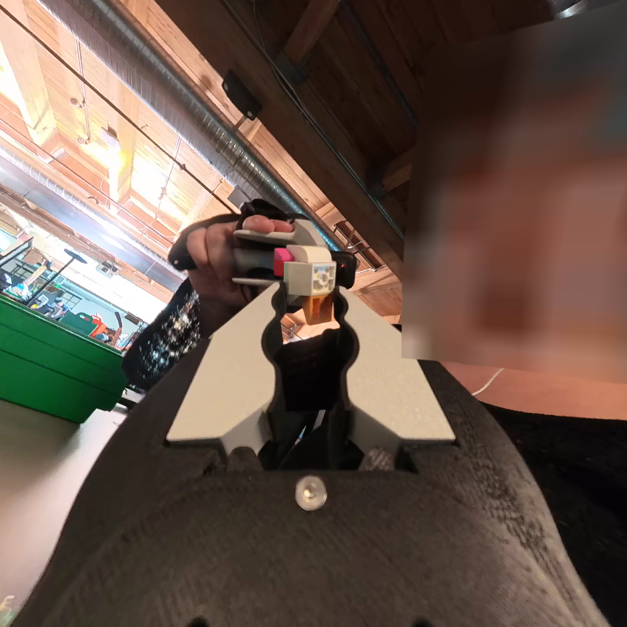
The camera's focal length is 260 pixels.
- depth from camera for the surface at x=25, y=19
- 291.5 cm
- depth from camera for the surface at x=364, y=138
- 255.7 cm
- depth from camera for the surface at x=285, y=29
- 210.4 cm
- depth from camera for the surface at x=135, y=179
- 472.9 cm
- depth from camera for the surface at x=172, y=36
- 249.4 cm
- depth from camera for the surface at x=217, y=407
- 7.0 cm
